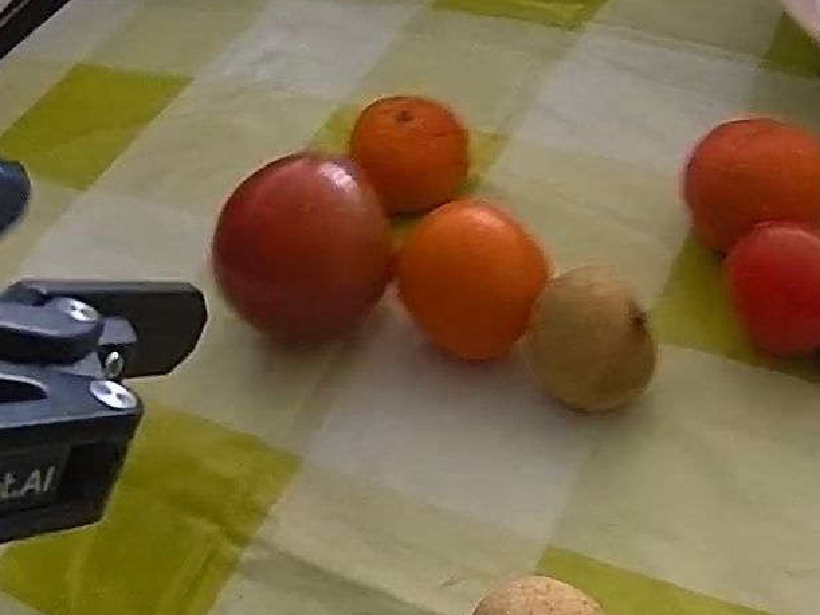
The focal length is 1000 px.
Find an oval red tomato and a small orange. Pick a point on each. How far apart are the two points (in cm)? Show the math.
Oval red tomato: pixel (303, 232), depth ≈ 20.5 cm
Small orange: pixel (467, 263), depth ≈ 20.7 cm
Difference in the image plane ≈ 3.5 cm
Depth difference = 20.7 − 20.5 = 0.2 cm
Distance = √(difference in the image plane² + depth difference²) = √(3.5² + 0.2²) = 3.5 cm
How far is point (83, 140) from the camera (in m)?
0.284
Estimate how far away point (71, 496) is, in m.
0.126
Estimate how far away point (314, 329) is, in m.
0.217
